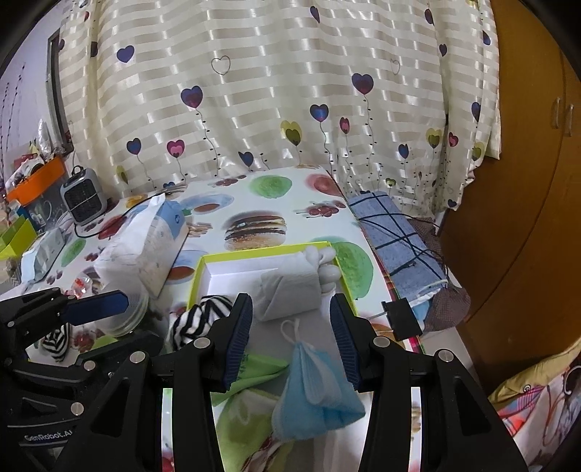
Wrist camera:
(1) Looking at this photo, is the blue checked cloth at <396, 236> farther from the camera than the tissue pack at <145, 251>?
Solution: yes
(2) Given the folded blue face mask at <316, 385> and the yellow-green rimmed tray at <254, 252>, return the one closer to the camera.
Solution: the folded blue face mask
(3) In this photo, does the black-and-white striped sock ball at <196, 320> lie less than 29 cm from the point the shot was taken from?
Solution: yes
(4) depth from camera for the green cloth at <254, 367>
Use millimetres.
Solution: 154 mm
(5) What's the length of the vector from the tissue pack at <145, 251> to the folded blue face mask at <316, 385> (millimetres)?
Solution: 219 mm
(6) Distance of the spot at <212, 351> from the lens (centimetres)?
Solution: 7.4 cm
